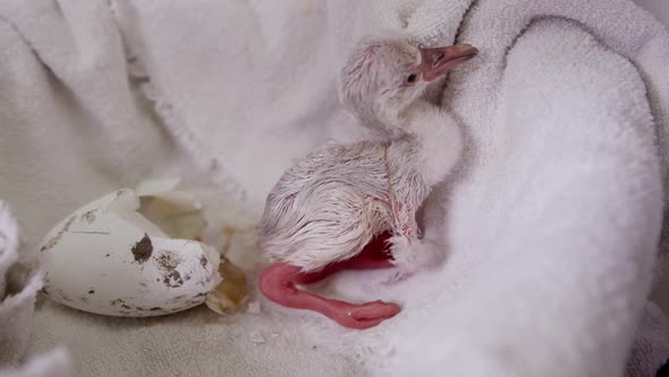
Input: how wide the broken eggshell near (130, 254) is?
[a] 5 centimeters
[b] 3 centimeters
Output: [a]
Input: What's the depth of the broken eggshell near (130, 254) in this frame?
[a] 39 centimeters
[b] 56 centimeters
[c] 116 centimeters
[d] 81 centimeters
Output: [a]
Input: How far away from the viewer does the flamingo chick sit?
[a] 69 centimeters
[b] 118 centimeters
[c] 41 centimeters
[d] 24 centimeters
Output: [c]
